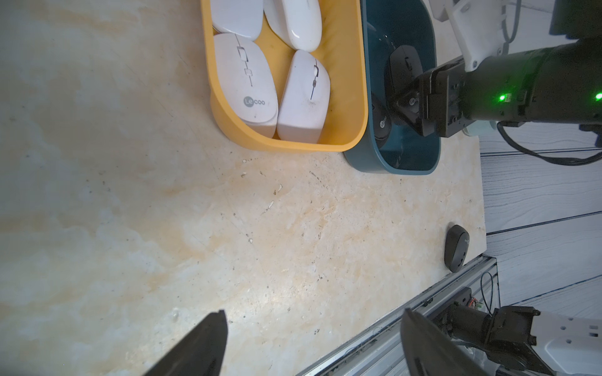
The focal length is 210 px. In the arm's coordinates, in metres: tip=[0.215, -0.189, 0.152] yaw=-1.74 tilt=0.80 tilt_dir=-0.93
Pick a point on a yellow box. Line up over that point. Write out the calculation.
Yellow box: pixel (339, 52)
Spot straight below the gripper: (226, 261)
Error right in the picture ≈ 0.113 m
Error up in the picture ≈ 0.223 m
Picture right, in the arm's axes = (cos(yaw), sin(yaw)) = (cos(-1.74), sin(-1.74)) = (-0.168, -0.986)
Picture up, in the arm's axes = (-sin(yaw), cos(yaw)) = (0.986, -0.168)
Move = error right * picture right + error up * picture up = 0.113 * (-0.168, -0.986) + 0.223 * (0.986, -0.168) = (0.201, -0.149) m
New position = tip + move = (0.215, -0.189) + (0.201, -0.149) = (0.416, -0.338) m
Distance to move = sqrt(0.201^2 + (-0.149)^2) = 0.250 m
Lined up to begin with (within 0.02 m)? 0.250 >= 0.02, so no
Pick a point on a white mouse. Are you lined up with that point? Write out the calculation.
White mouse: pixel (306, 97)
Spot straight below the gripper: (226, 261)
Error right in the picture ≈ 0.072 m
Error up in the picture ≈ 0.165 m
Picture right, in the arm's axes = (cos(yaw), sin(yaw)) = (cos(-1.74), sin(-1.74)) = (-0.168, -0.986)
Picture up, in the arm's axes = (-sin(yaw), cos(yaw)) = (0.986, -0.168)
Move = error right * picture right + error up * picture up = 0.072 * (-0.168, -0.986) + 0.165 * (0.986, -0.168) = (0.151, -0.099) m
New position = tip + move = (0.215, -0.189) + (0.151, -0.099) = (0.366, -0.288) m
Distance to move = sqrt(0.151^2 + (-0.099)^2) = 0.181 m
Lined up (within 0.02 m)? 0.181 >= 0.02, so no
